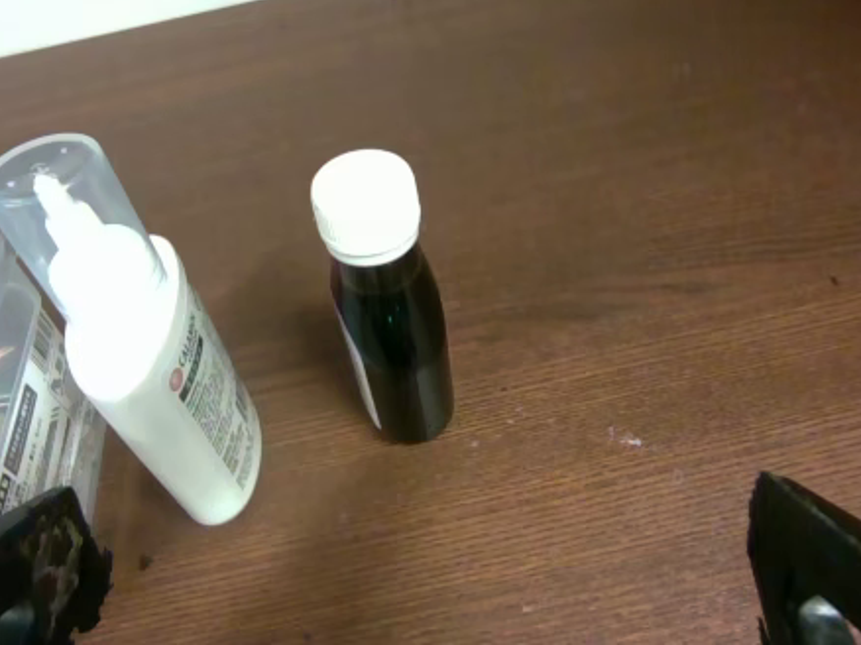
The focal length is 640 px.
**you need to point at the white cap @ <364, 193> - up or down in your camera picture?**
up

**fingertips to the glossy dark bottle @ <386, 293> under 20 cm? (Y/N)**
Y

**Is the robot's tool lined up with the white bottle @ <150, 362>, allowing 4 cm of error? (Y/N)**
N

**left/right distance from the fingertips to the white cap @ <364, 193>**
left by 0.8 cm

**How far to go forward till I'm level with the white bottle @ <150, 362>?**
about 7.3 cm

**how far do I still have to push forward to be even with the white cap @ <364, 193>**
about 10.1 cm

